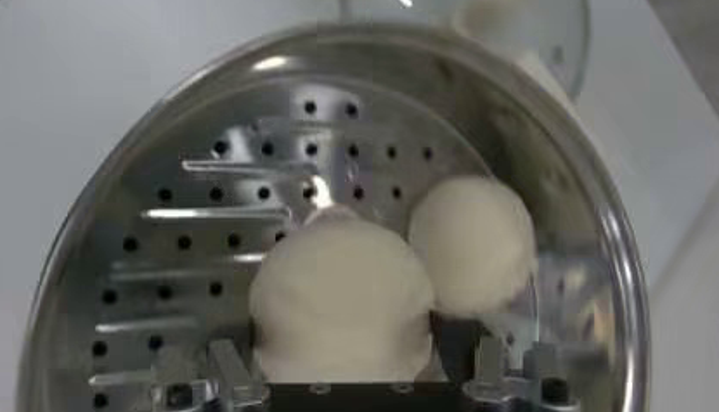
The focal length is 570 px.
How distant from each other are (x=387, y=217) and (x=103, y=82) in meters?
0.233

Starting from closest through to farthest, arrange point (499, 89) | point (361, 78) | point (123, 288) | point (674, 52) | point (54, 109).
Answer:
point (123, 288) < point (499, 89) < point (361, 78) < point (54, 109) < point (674, 52)

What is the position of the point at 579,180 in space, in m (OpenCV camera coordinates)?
(0.115, -0.013, 0.308)

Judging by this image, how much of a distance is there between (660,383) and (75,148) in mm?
564

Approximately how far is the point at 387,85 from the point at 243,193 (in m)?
0.100

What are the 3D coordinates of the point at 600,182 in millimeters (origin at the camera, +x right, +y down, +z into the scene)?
(124, -12, 304)

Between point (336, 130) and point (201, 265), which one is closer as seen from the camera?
point (201, 265)

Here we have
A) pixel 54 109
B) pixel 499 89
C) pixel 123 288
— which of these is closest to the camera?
pixel 123 288

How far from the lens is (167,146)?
0.267 metres

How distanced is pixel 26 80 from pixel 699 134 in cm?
70.7

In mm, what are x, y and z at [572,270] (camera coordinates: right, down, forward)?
(121, 37, 334)

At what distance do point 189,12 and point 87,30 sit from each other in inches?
3.01

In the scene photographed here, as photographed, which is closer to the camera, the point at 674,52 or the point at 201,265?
the point at 201,265

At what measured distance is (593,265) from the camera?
325 millimetres

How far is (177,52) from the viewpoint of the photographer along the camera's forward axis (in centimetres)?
42.2

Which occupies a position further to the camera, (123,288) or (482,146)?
(482,146)

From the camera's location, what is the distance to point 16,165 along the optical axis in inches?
14.46

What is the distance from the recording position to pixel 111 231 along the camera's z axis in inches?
9.97

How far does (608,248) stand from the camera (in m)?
0.316

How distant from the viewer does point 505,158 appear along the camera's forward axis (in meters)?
0.334

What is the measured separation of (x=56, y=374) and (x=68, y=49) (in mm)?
249

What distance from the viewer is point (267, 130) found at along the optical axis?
293 mm

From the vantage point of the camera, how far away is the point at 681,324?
1.992 feet
